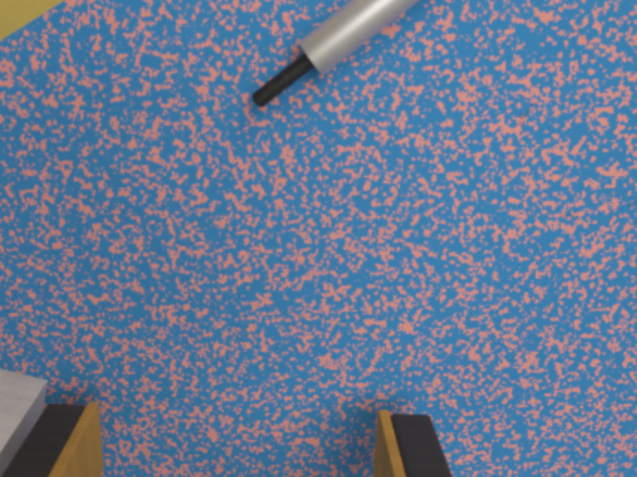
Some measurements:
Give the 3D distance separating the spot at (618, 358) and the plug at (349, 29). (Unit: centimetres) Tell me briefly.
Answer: Close to 10.1 centimetres.
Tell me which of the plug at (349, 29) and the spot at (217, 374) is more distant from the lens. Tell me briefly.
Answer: Looks like the spot at (217, 374).
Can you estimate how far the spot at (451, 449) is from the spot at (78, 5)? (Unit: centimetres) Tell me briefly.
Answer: Close to 13.6 centimetres.
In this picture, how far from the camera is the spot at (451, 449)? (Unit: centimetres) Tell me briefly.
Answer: Somewhere near 16.8 centimetres.
